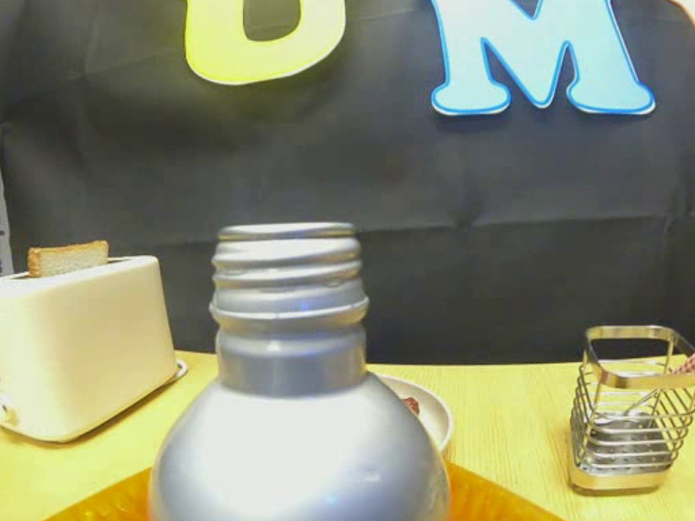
the uncapped silver bottle at x=300, y=482 camera depth - 6.8cm.
camera-to-toaster at x=68, y=346 distance - 31.3cm.
pixel x=318, y=97 → the uncapped silver bottle at x=300, y=482 length - 61.9cm.
range to pixel x=40, y=448 - 27.8cm.
nearest pick (pixel x=467, y=459, pixel x=318, y=97) - Pixel x=467, y=459.
